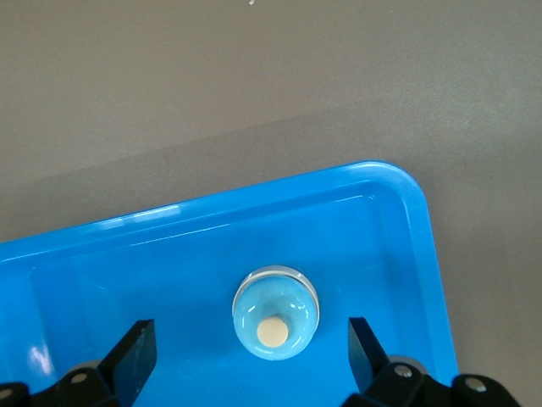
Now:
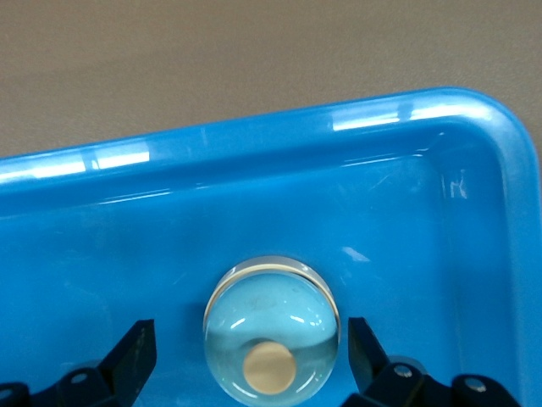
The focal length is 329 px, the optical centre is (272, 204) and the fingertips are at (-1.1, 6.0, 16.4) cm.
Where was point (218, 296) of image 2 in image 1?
[240, 292]
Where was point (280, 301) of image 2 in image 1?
[277, 293]
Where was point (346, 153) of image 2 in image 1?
[315, 199]
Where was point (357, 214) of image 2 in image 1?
[326, 235]
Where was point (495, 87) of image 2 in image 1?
[410, 148]
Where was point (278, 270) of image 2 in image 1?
[276, 275]
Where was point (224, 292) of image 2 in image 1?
[244, 289]
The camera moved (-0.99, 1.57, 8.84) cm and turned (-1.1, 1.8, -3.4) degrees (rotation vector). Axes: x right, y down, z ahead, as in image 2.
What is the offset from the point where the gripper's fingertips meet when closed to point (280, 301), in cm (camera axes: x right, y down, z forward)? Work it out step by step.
Same point in image 1: (277, 293)
Lens distortion: small, but the parallax is too slight for a reliable depth
Depth by eye ≈ 13.4 cm
Right of the camera = (x − centre x) × depth ÷ focal length = (280 − 272) × 13.4 ÷ 329 = 0.3 cm
Down from the camera = (y − centre y) × depth ÷ focal length = (301 − 204) × 13.4 ÷ 329 = 4.0 cm
Offset = (right, down, depth) − fingertips = (0.3, 4.0, 13.4) − (-1.1, 6.0, 16.4) = (1.4, -2.0, -3.0) cm
Would the fingertips close on that exact spot? no
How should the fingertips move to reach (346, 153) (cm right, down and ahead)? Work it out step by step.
Same point in image 1: (315, 199)
Lens distortion: small
Without the rotation = (315, 199) rotated by (1.1, -1.8, 3.4) degrees = (305, 195)
Shift in y = 195 − 153 = 42 px
Pixels from centre = 195 − 204 = -9 px
Depth = (focal length × move down − pixels from centre × move ahead) ÷ shift = (329 × 1.57 − (-9) × 8.84) ÷ 42 = (516.53 − (-79.56)) ÷ 42 = 596.09 ÷ 42 = 14.2 cm
Right of the camera = (x − centre x) × depth ÷ focal length = (346 − 272) × 14.2 ÷ 329 = 3.2 cm
Down from the camera = (y − centre y) × depth ÷ focal length = (153 − 204) × 14.2 ÷ 329 = -2.2 cm
Offset = (right, down, depth) − fingertips = (3.2, -2.2, 14.2) − (-1.1, 6.0, 16.4) = (4.3, -8.2, -2.2) cm
Would the fingertips close on that exact spot? no
